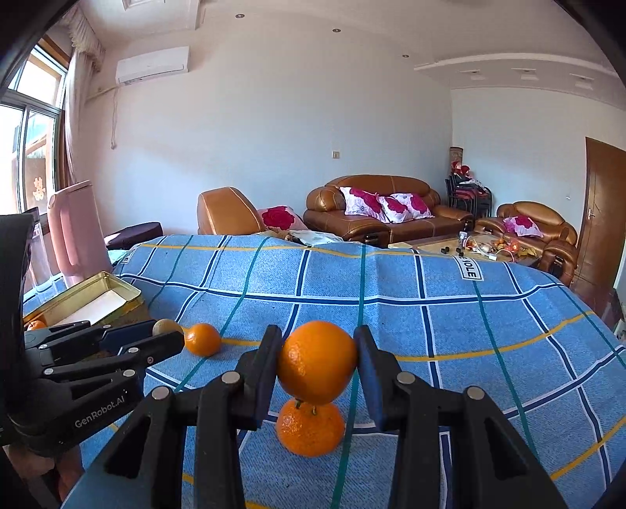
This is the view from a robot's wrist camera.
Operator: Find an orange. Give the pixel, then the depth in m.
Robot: (316, 362), 0.1 m
